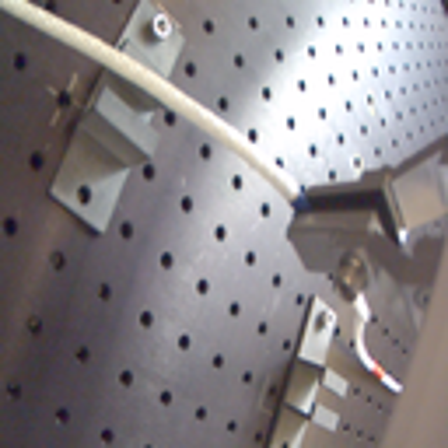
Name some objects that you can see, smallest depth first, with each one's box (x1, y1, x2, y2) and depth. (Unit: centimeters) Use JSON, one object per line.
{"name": "gray metal bracket", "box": [49, 0, 186, 231], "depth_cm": 14.6}
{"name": "metal screw", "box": [150, 14, 172, 42], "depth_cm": 17.5}
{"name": "gray metal bracket", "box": [270, 298, 340, 448], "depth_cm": 24.0}

